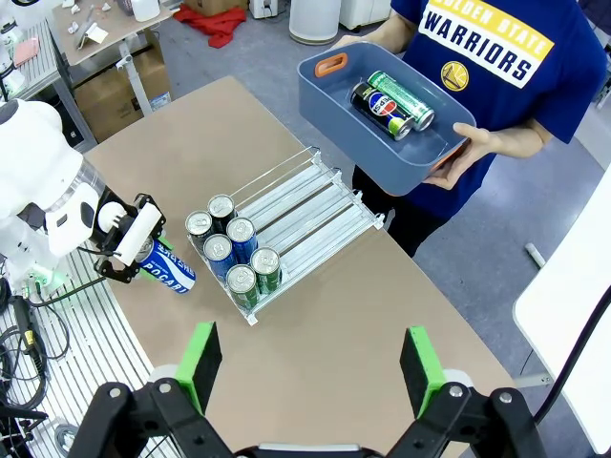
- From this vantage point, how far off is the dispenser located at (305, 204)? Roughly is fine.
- Approximately 80cm.
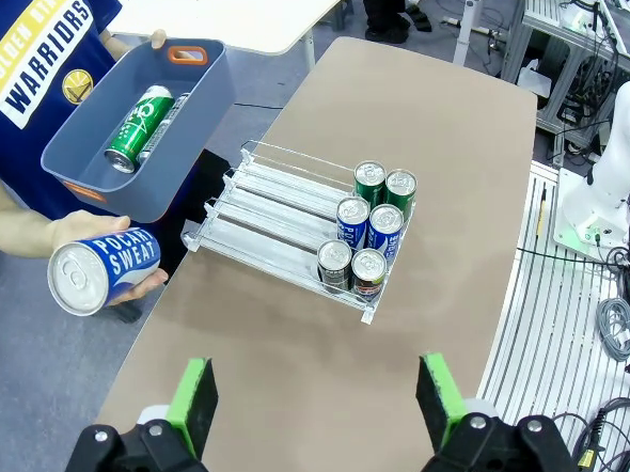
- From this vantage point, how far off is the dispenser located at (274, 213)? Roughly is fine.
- Approximately 75cm.
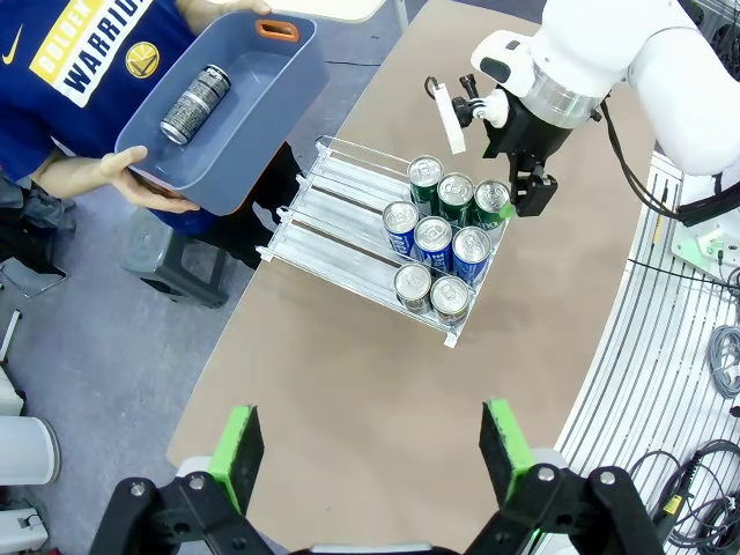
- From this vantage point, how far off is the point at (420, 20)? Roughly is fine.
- Approximately 84cm.
